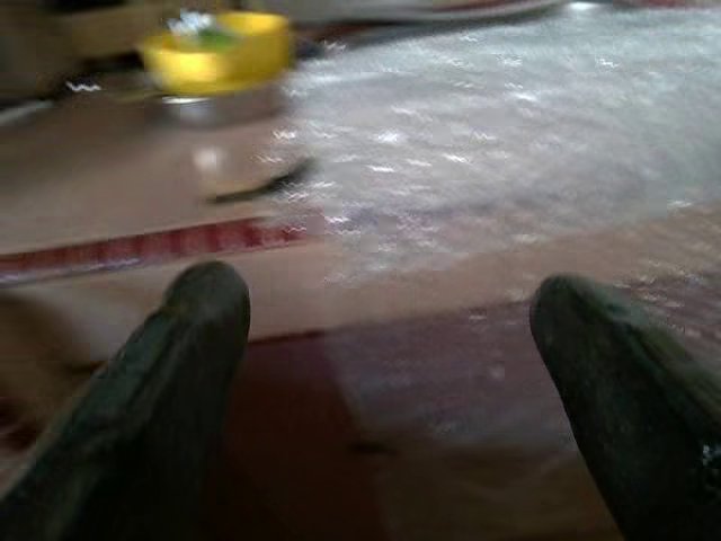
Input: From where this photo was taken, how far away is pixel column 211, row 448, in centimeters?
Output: 7.9 centimeters from the camera.
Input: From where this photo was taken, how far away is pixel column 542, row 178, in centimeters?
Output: 19.5 centimeters from the camera.
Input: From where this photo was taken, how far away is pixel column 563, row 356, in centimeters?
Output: 8.8 centimeters from the camera.
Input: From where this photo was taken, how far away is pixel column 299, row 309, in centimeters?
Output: 22.4 centimeters from the camera.
